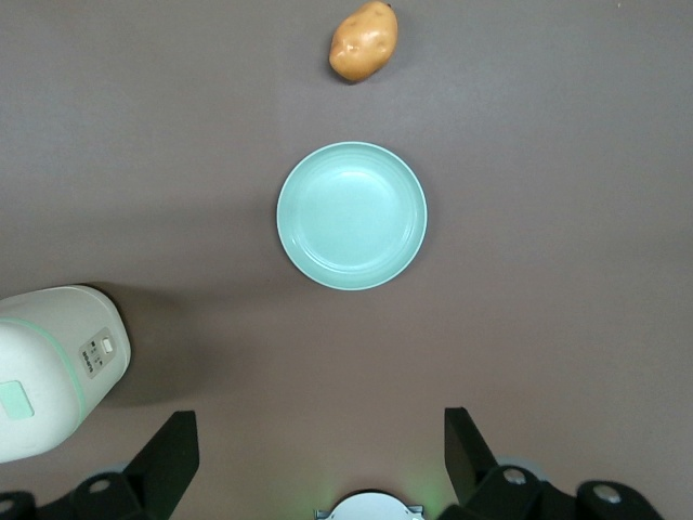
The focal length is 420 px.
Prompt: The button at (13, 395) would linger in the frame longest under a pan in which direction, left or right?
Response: Left.

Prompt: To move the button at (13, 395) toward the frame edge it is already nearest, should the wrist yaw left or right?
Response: Right.

